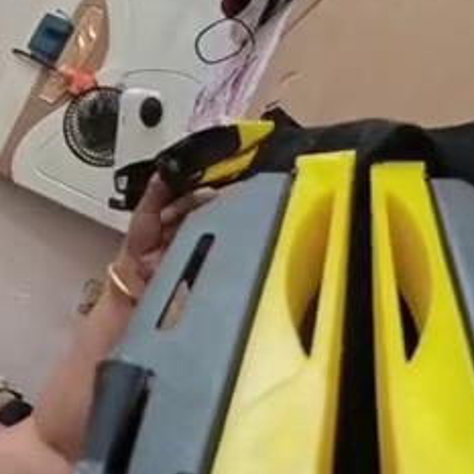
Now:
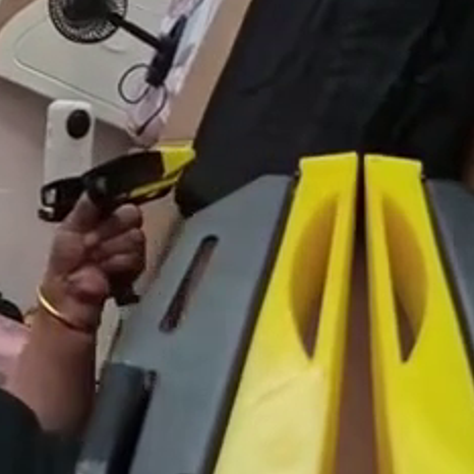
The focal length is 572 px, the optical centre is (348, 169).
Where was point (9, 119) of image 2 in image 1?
[31, 226]
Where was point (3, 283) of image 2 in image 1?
[23, 386]
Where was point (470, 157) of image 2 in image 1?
out of view
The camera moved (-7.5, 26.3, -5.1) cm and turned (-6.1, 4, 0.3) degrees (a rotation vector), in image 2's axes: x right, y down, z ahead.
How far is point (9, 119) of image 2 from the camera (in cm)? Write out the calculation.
In image 1: (31, 226)
Lens distortion: too large to triangulate
Estimated depth ≈ 255.5 cm
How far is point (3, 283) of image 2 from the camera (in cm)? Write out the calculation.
In image 1: (23, 386)
Lens distortion: too large to triangulate
Estimated depth ≈ 255.5 cm
